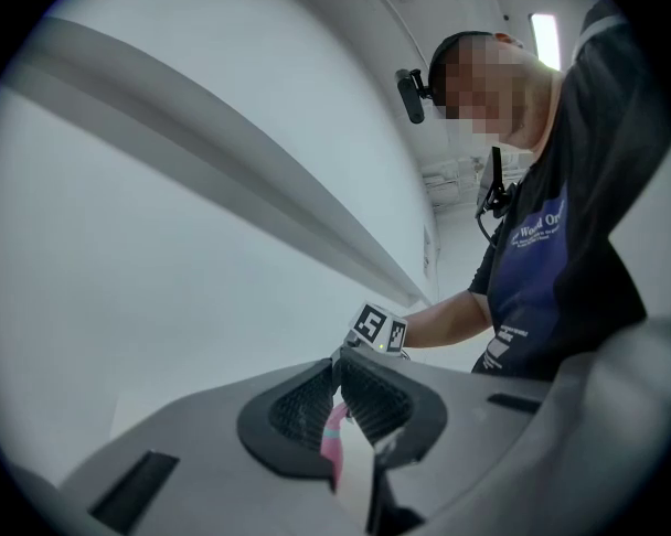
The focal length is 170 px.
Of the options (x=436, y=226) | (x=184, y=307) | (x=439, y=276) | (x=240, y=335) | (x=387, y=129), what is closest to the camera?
(x=184, y=307)

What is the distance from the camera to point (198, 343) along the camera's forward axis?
343mm

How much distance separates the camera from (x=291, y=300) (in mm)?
584

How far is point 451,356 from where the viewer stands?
5.682ft

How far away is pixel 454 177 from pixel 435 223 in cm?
80.8

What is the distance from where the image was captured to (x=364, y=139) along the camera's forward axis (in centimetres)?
71.9

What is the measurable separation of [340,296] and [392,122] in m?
1.573

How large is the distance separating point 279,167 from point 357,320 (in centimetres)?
45.9

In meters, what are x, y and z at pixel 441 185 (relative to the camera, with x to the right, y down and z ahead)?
(1.550, -1.198, 2.032)

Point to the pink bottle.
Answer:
(334, 440)

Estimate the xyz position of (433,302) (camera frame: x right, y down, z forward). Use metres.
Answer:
(1.321, 0.472, 2.041)

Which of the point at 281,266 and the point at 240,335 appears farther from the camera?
the point at 281,266

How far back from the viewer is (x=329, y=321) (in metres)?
0.726

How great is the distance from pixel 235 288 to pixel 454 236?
2.915 metres

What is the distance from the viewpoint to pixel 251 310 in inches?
18.39

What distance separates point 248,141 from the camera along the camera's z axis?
1.128ft

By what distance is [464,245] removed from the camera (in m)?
2.159
